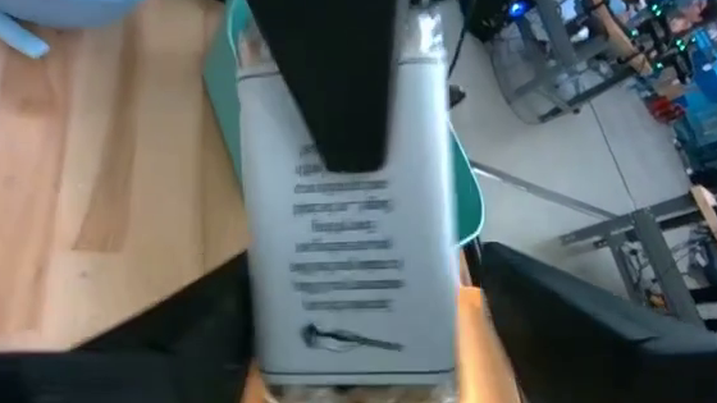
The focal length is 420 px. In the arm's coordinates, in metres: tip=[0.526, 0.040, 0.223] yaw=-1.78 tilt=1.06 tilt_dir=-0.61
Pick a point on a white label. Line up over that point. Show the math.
White label: at (354, 253)
Where the gripper would land: (153, 382)
Offset right in the image ≈ -0.023 m, ignoring height (the point only appears right of the landing spot because of the viewpoint)
Offset up in the image ≈ -0.009 m, ignoring height (the point only appears above the landing spot because of the viewpoint)
Image right, in the arm's axes = (cos(yaw), sin(yaw)) = (cos(-1.78), sin(-1.78)) = (-0.208, -0.978)
Image up, in the arm's axes = (-sin(yaw), cos(yaw)) = (0.978, -0.208)
Move = offset right × image right + offset up × image up = -0.023 × (-0.208, -0.978) + (-0.009) × (0.978, -0.208) = (-0.004, 0.024) m
Goal = tip + move = (0.526, 0.040) + (-0.004, 0.024) = (0.522, 0.064) m
Distance to move = √((-0.004)² + 0.024²) = 0.024 m
Lined up before the move (within 0.02 m)? 0.024 ≥ 0.02, so no
